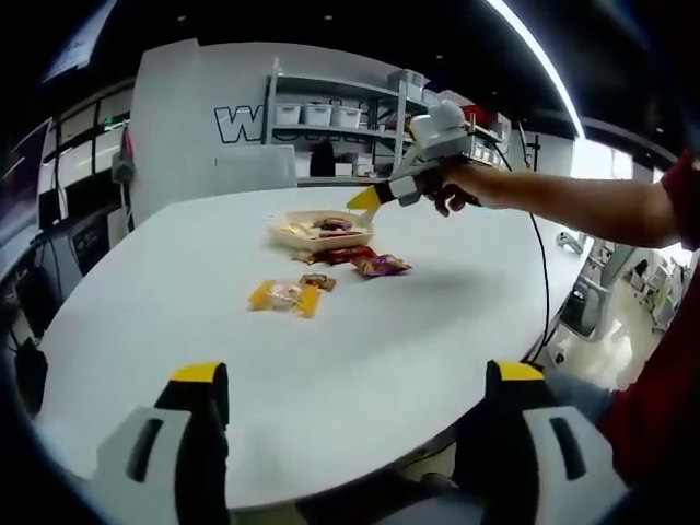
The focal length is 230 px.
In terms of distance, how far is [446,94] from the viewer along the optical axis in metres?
2.986

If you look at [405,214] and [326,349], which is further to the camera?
[405,214]

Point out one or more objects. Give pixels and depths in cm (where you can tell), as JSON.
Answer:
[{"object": "cable", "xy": [545, 269]}, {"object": "purple packet", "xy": [381, 265], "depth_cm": 32.8}, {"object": "red packet", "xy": [345, 255], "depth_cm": 35.7}, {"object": "white round table", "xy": [164, 317], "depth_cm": 19.6}, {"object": "yellow packet", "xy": [284, 295], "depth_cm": 24.0}, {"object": "shallow cardboard tray", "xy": [295, 232]}]

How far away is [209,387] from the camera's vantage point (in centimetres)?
7.0

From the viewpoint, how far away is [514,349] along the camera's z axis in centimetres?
19.1

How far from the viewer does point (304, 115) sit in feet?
6.376

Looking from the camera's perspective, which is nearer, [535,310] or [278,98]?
[535,310]

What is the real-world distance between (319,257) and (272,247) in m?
0.105

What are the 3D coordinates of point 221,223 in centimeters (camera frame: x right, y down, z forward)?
(-35.0, -10.5, 53.3)

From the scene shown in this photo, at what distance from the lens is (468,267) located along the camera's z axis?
37.4 cm

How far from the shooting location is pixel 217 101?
68.31 inches

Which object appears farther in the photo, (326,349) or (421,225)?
(421,225)

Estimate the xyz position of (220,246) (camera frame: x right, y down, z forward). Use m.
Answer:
(-0.258, -0.032, 0.392)

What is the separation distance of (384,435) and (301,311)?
0.152 meters

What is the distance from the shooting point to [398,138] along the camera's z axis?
2.304 metres

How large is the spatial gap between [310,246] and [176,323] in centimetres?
22.7

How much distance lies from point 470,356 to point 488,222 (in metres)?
0.728

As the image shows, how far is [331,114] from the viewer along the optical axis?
6.741 ft
